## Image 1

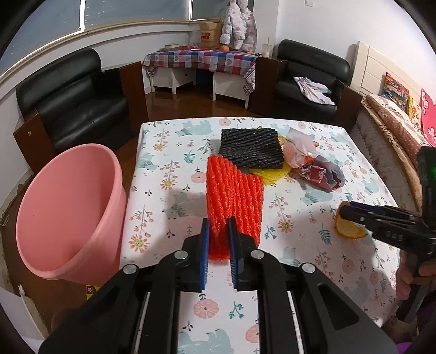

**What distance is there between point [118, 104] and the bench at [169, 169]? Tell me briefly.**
92.2 cm or so.

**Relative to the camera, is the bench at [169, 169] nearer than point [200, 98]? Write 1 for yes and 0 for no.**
1

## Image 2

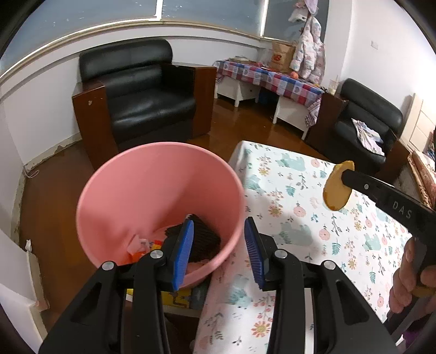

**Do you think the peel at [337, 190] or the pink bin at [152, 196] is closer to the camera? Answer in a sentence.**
The closer one is the peel.

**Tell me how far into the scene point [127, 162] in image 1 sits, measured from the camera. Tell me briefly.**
Somewhere near 94.3 cm.

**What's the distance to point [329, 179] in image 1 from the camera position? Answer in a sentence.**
I'd estimate 22.4 cm.

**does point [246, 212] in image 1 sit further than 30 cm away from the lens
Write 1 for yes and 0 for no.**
0

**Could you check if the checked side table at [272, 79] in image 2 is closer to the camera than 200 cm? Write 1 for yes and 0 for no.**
1

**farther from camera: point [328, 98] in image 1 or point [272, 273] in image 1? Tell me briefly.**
Looks like point [328, 98] in image 1.

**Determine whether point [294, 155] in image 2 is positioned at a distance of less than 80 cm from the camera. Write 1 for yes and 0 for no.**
1

